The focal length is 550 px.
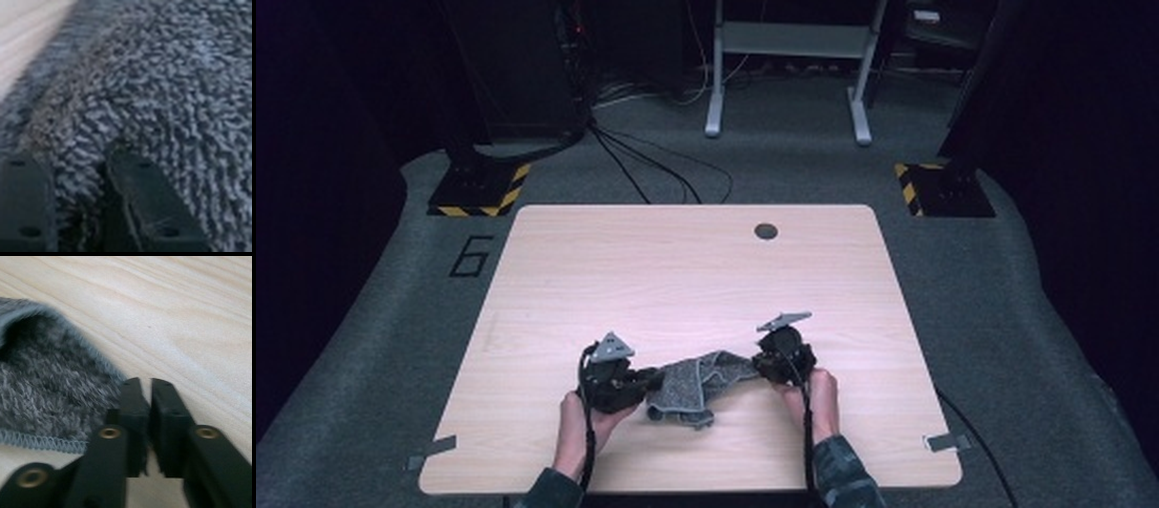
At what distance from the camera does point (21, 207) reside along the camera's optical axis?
8.7 cm

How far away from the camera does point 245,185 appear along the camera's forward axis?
102 mm

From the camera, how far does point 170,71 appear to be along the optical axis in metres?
0.119

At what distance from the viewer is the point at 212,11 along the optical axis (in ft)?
0.433

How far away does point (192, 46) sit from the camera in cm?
12.4

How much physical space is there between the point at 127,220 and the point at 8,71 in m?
0.116

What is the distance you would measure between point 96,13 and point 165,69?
0.308 feet

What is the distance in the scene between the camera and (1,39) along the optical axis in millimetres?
196

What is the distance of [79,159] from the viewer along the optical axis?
112mm

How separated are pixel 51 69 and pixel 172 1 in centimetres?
6.3

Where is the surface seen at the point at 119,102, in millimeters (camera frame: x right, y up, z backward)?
(-2, 5, -116)

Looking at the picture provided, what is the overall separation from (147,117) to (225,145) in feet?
0.055

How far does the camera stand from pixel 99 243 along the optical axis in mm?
102

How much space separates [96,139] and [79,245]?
0.023 metres

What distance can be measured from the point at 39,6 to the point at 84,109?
10.7cm

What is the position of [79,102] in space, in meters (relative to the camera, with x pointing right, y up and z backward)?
(-0.011, 0.005, -0.121)

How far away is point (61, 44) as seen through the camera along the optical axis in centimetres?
19.7

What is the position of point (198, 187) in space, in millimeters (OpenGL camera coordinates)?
(13, -11, -103)
